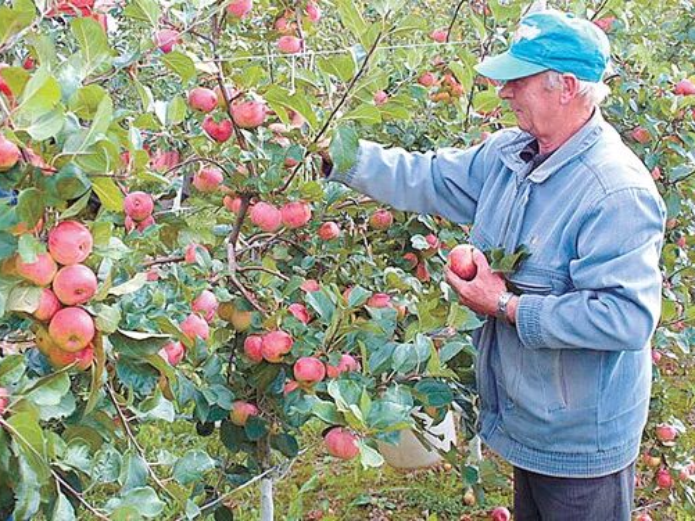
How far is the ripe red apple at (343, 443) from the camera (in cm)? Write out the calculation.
Edges: (324, 443), (357, 443)
Physical size ≈ 5.6 cm
Apparent size = 357 - 324 = 33 px
Focal length ≈ 950 px
Distance = focal length · physical size / apparent size = 950 · 5.6 / 33 = 161.2 cm
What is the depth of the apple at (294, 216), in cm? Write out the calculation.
Edges: (281, 214), (311, 214)
Physical size ≈ 5.9 cm
Apparent size = 311 - 281 = 30 px
Distance = focal length · physical size / apparent size = 950 · 5.9 / 30 = 186.8 cm
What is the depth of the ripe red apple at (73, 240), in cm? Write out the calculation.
Edges: (47, 242), (93, 242)
Physical size ≈ 5.3 cm
Apparent size = 93 - 47 = 46 px
Distance = focal length · physical size / apparent size = 950 · 5.3 / 46 = 109.5 cm
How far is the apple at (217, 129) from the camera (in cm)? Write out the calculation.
Edges: (203, 129), (233, 129)
Physical size ≈ 6.0 cm
Apparent size = 233 - 203 = 30 px
Distance = focal length · physical size / apparent size = 950 · 6.0 / 30 = 190.0 cm
